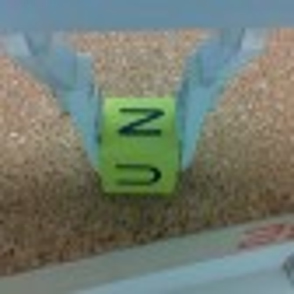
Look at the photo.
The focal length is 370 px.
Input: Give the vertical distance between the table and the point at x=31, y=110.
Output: It's 0 millimeters up.
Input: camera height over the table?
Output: The camera is at 165 millimeters.
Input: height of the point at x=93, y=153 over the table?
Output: It's 22 millimeters up.
